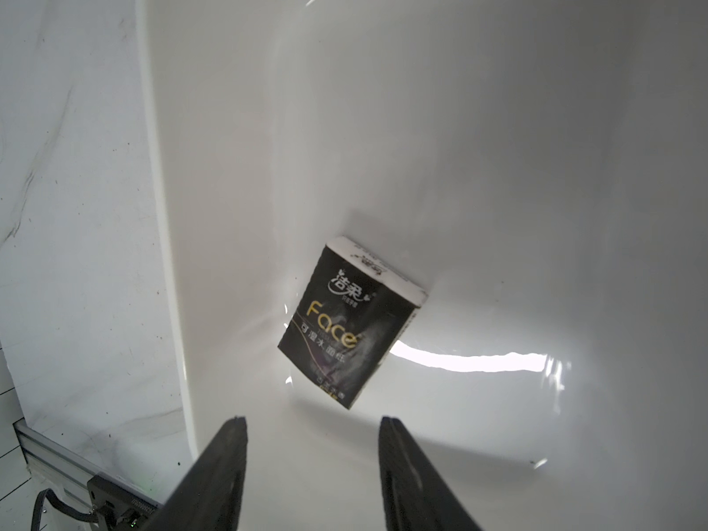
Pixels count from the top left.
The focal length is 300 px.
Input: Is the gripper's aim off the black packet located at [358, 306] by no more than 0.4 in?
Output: no
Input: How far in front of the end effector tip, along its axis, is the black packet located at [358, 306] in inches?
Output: 1.8 in
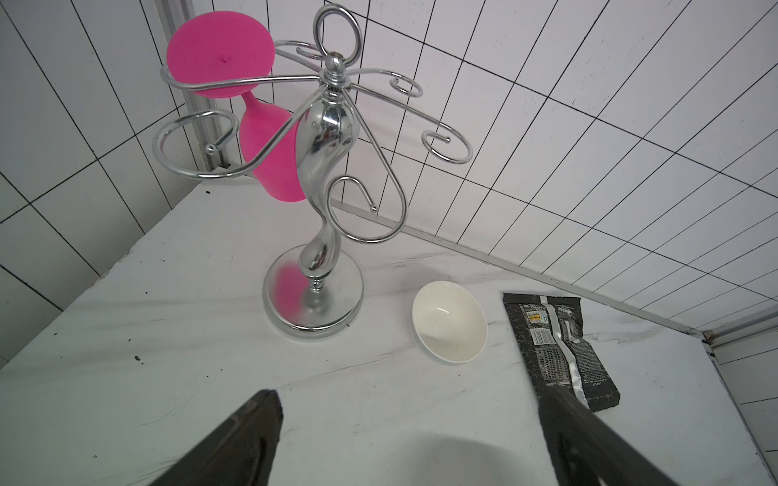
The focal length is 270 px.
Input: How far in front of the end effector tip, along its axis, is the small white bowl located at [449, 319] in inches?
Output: 11.1 in
